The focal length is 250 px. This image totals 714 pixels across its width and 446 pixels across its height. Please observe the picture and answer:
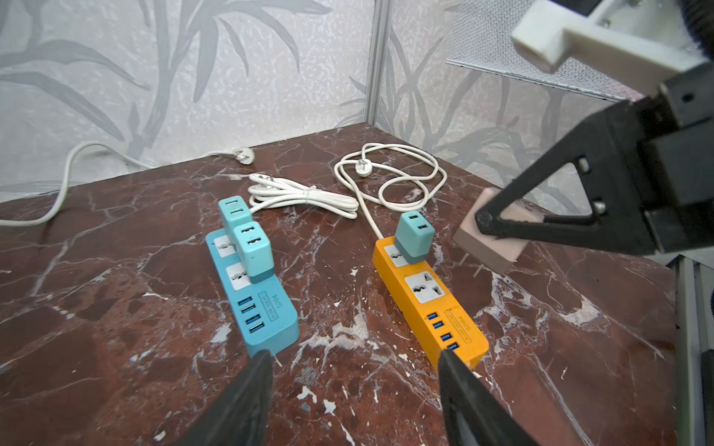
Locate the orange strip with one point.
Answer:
(428, 305)

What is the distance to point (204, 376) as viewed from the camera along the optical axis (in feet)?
0.73

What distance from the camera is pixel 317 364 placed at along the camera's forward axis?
0.24 metres

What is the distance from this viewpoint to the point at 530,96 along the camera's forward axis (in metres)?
0.51

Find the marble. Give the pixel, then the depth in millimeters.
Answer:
(115, 308), 259 millimeters

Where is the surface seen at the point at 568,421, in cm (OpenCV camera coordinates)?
(19.2, 16.9, 22.5)

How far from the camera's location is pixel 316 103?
2.211 feet

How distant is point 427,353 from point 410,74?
0.66m

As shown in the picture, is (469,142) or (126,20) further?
(469,142)

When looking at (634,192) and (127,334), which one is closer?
(634,192)

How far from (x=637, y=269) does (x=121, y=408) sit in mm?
660

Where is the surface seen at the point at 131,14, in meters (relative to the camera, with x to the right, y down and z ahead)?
(-0.343, -0.297, 0.383)

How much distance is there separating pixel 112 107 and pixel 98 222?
199 mm

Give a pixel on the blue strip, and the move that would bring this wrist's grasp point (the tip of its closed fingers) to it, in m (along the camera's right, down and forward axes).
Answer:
[262, 308], offset (-0.090, 0.029, 0.147)

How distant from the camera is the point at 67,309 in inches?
9.93

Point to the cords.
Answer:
[309, 197]

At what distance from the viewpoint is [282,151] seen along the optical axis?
56.1 centimetres

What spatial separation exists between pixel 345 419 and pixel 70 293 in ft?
1.02

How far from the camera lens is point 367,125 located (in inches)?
29.26

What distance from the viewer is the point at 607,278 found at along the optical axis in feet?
1.21

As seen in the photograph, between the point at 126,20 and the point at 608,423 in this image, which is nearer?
the point at 608,423
